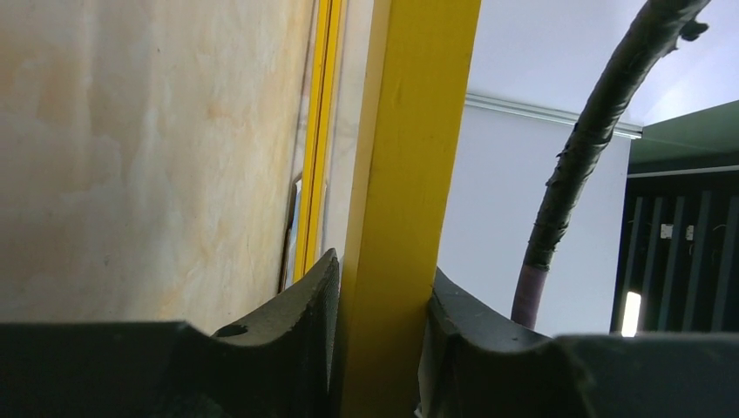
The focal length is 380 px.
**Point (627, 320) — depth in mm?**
2510 millimeters

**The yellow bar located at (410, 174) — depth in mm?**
87 millimeters

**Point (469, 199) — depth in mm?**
1114 millimeters

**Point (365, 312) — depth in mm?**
93 millimeters

